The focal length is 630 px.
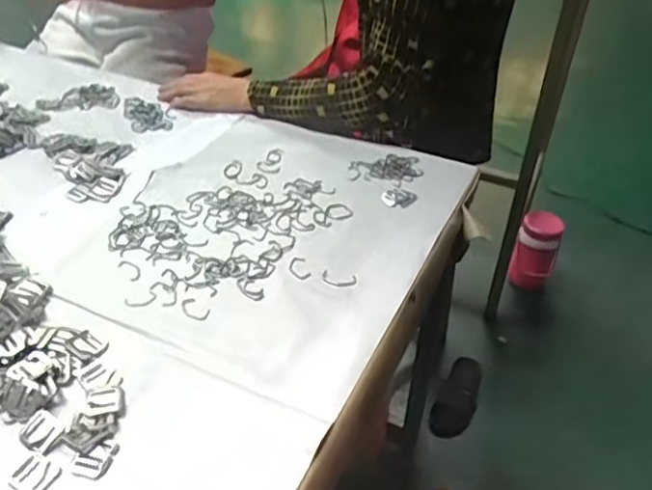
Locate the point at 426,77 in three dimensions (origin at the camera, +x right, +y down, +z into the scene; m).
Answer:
(0.129, -0.214, 0.801)

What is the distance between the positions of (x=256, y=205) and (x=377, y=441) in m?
0.653

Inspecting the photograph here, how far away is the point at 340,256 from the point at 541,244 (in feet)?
3.729

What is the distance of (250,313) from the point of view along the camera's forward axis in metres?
0.651

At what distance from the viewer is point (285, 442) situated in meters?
0.528

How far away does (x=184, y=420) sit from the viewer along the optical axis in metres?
0.552

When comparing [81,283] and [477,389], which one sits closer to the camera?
[81,283]

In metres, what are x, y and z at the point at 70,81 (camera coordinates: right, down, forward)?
(-0.422, -0.271, 1.036)

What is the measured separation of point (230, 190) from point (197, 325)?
0.225 metres

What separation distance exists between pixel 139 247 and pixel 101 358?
16.0 cm

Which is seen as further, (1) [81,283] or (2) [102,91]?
(2) [102,91]

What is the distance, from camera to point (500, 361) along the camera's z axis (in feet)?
5.294

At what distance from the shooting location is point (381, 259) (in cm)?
71.7

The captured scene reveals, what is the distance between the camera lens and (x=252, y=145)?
34.77 inches

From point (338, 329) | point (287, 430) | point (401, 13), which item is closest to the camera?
point (287, 430)

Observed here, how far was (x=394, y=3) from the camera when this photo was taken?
73.5 centimetres

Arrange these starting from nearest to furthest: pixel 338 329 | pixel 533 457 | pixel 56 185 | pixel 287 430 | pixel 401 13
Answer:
pixel 287 430 < pixel 338 329 < pixel 401 13 < pixel 56 185 < pixel 533 457

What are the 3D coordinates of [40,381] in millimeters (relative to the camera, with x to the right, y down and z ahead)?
(-254, 122, 558)

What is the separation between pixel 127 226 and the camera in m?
0.740

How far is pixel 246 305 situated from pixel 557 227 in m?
1.277

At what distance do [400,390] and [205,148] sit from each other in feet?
2.851

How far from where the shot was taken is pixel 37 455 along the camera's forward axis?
0.516 meters

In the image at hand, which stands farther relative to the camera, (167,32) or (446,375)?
(446,375)
